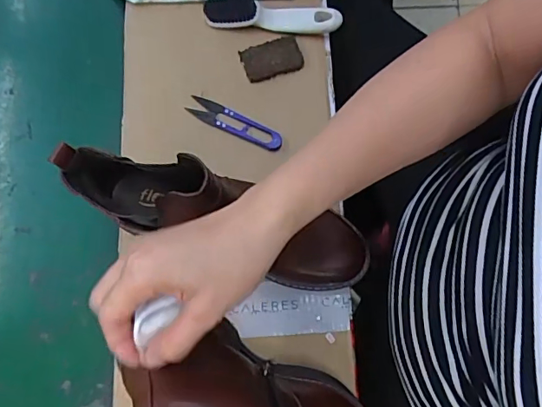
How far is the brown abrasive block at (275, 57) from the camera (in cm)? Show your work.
Opposite edges: (243, 68), (300, 50)
Physical size: about 7.2 cm
Size in pixels = sqrt((300 - 243)^2 + (68 - 50)^2) = 60 px
Focal length: about 490 px
Distance = focal length * physical size / size in pixels = 490 * 7.2 / 60 = 58.8 cm
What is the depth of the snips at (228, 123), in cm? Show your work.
Opposite edges: (186, 108), (280, 149)
Physical size: about 12.0 cm
Size in pixels = sqrt((280 - 186)^2 + (149 - 108)^2) = 103 px
Distance = focal length * physical size / size in pixels = 490 * 12.0 / 103 = 57.1 cm
